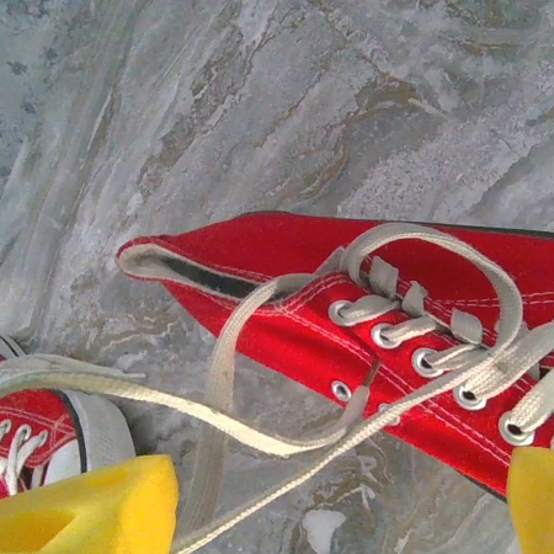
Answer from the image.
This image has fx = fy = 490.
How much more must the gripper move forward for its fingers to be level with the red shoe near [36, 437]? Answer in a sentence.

The forward offset of the red shoe near [36, 437] from the gripper's fingertips along the approach axis is 131 millimetres.

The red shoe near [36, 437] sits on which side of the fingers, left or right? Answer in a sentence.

To center on the red shoe near [36, 437], the arm must translate left.

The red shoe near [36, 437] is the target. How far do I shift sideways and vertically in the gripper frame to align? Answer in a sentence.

To center the red shoe near [36, 437] on the tool axis, the gripper moves 163 millimetres left and 110 millimetres down.

